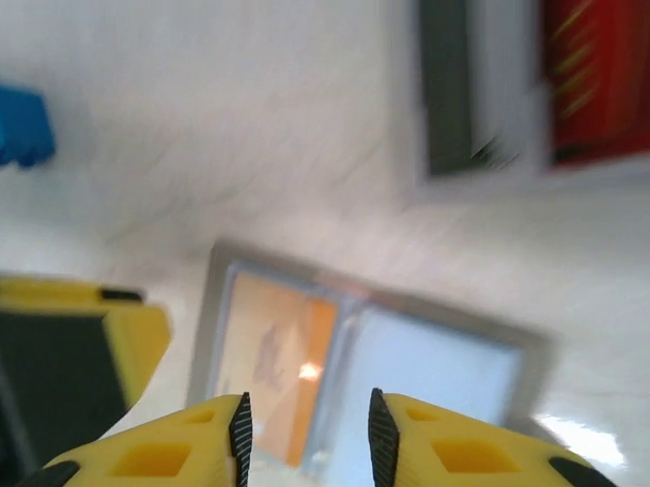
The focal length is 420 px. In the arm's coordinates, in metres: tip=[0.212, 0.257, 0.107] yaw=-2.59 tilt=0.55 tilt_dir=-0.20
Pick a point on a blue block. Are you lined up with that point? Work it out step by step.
Blue block: at (6, 118)
Going straight down, the gripper lands at: (398, 323)
Gap right in the picture ≈ -0.223 m
Gap up in the picture ≈ 0.105 m
Picture right, in the arm's axes = (cos(yaw), sin(yaw)) = (cos(-2.59), sin(-2.59)) = (-0.852, -0.524)
Picture up, in the arm's axes = (-sin(yaw), cos(yaw)) = (0.524, -0.852)
Move = gap right × picture right + gap up × picture up = -0.223 × (-0.852, -0.524) + 0.105 × (0.524, -0.852) = (0.245, 0.027) m
Goal = tip + move = (0.212, 0.257) + (0.245, 0.027) = (0.457, 0.284) m
Distance to move = √(0.245² + 0.027²) = 0.246 m
Lined up (within 0.02 m)? 0.246 ≥ 0.02, so no
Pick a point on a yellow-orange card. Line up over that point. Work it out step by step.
Yellow-orange card: at (278, 333)
Going straight down, the gripper lands at: (398, 323)
Gap right in the picture ≈ -0.057 m
Gap up in the picture ≈ -0.011 m
Picture right, in the arm's axes = (cos(yaw), sin(yaw)) = (cos(-2.59), sin(-2.59)) = (-0.852, -0.524)
Picture up, in the arm's axes = (-sin(yaw), cos(yaw)) = (0.524, -0.852)
Move = gap right × picture right + gap up × picture up = -0.057 × (-0.852, -0.524) + (-0.011) × (0.524, -0.852) = (0.043, 0.039) m
Goal = tip + move = (0.212, 0.257) + (0.043, 0.039) = (0.255, 0.296) m
Distance to move = √(0.043² + 0.039²) = 0.058 m
Already lined up (within 0.02 m)? 0.058 ≥ 0.02, so no
